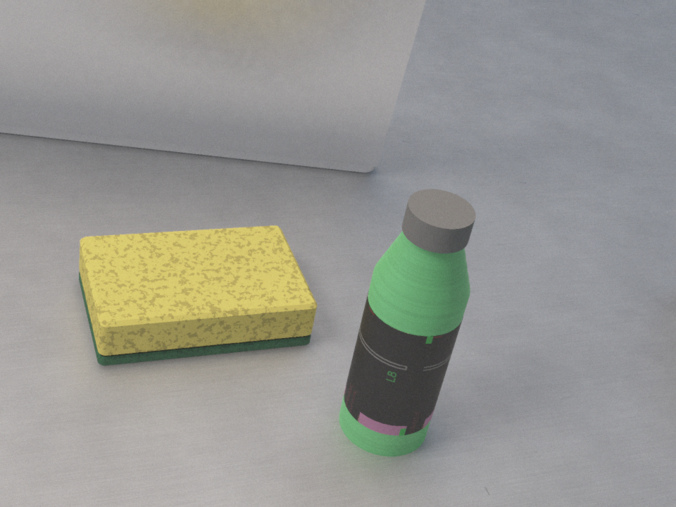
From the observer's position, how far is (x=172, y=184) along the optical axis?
673 mm

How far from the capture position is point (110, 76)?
2.137 feet

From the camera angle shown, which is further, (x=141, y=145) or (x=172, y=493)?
(x=141, y=145)

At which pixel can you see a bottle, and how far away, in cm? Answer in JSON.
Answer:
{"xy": [409, 327], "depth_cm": 46.8}

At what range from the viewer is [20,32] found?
62.4 cm

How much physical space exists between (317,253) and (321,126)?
3.76 inches

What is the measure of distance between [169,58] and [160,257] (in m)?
0.143

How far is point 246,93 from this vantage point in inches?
26.15

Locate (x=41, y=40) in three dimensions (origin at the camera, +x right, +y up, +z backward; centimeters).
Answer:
(-17.6, 12.7, -62.9)

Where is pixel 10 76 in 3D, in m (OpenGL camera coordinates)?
(-0.201, 0.109, -0.649)

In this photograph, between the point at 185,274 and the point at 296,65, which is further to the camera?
the point at 296,65

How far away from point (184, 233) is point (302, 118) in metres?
0.138

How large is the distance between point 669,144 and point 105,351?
507 millimetres

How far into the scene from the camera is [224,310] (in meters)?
0.539

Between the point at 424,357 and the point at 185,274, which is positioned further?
the point at 185,274

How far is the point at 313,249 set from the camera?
64.3 centimetres

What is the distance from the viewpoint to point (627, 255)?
69.7 centimetres

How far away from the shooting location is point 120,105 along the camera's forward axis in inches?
26.35
